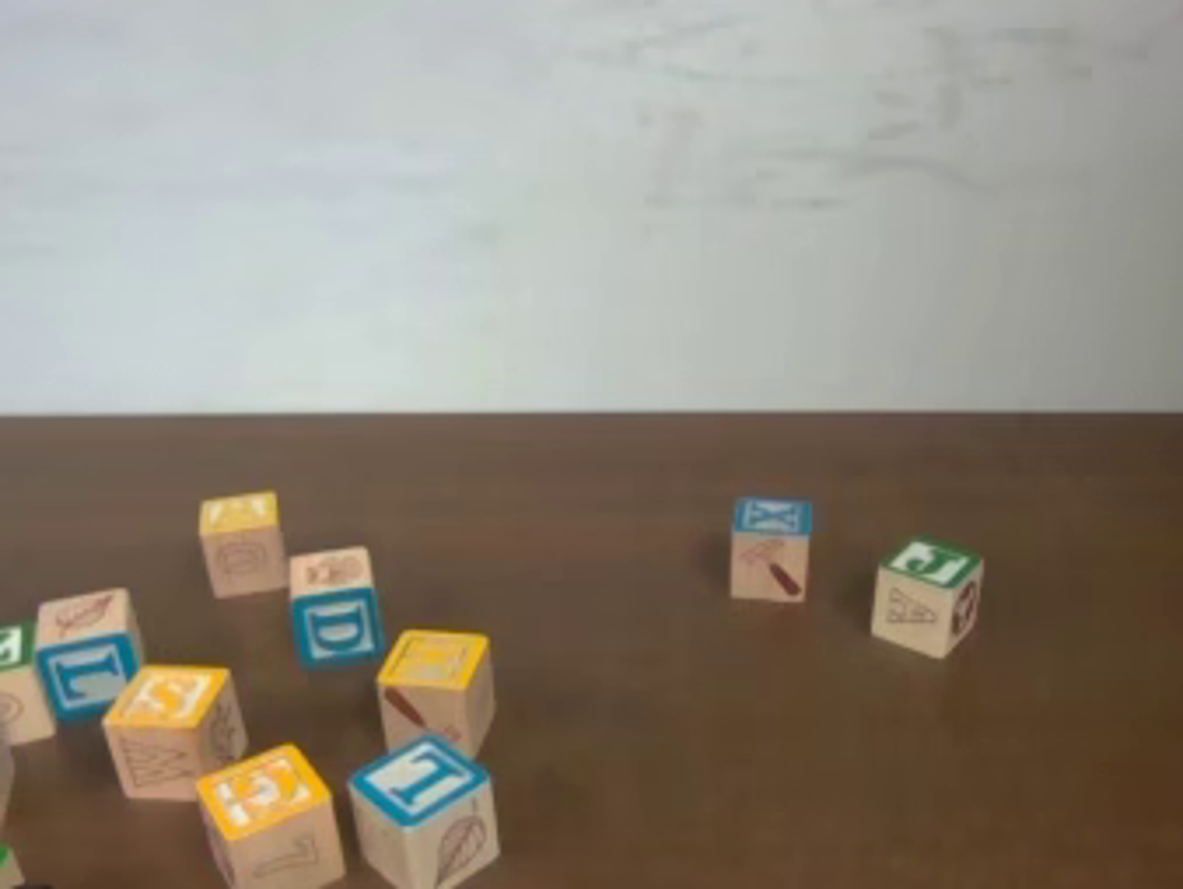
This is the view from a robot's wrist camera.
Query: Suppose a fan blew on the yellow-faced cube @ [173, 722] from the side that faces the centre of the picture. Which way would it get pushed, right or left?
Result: left
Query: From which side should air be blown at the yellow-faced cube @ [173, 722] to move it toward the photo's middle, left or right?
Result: left
